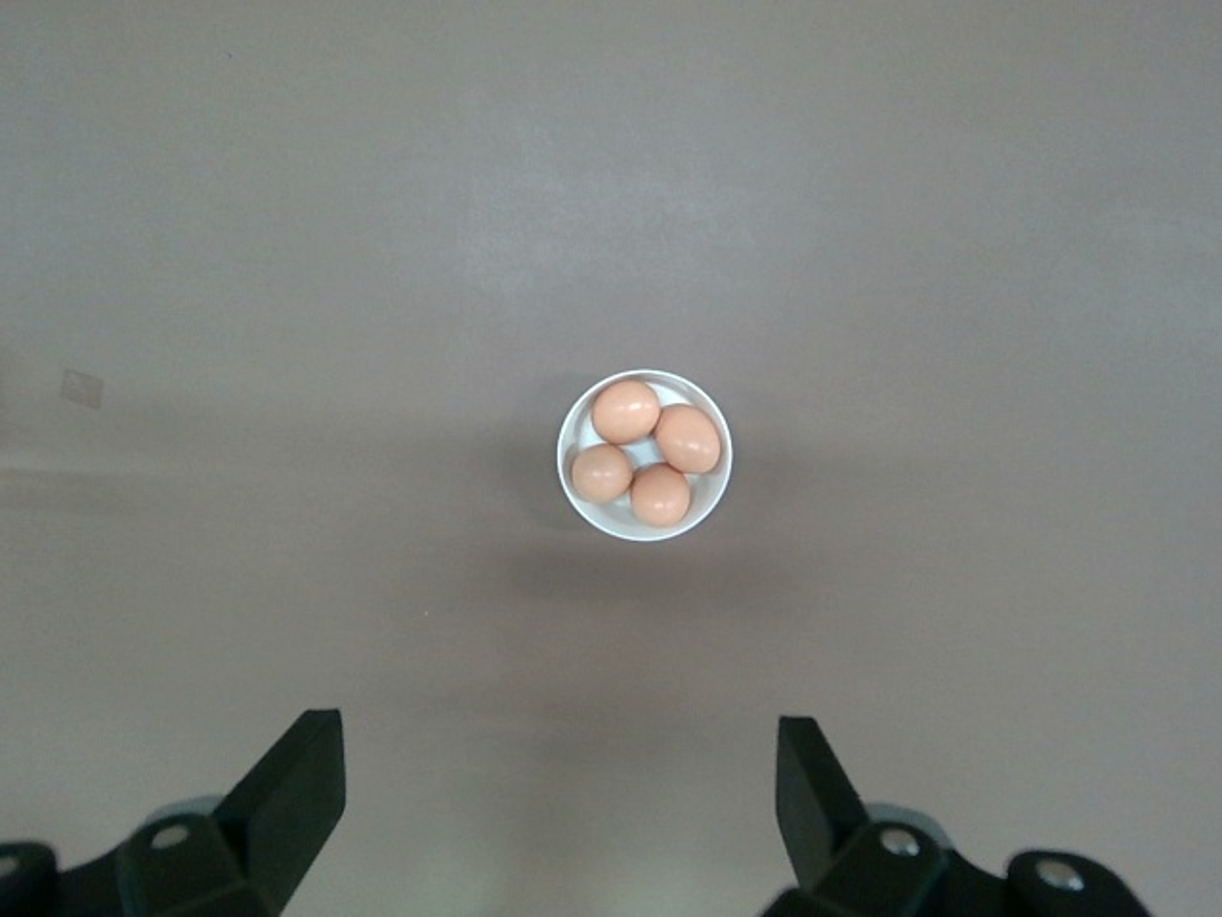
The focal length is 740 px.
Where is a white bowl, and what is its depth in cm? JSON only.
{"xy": [617, 520], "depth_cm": 51.9}
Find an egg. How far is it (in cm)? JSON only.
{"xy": [625, 411], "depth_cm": 49.9}
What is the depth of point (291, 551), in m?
0.569
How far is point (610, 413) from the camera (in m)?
0.502
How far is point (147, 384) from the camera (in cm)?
54.3
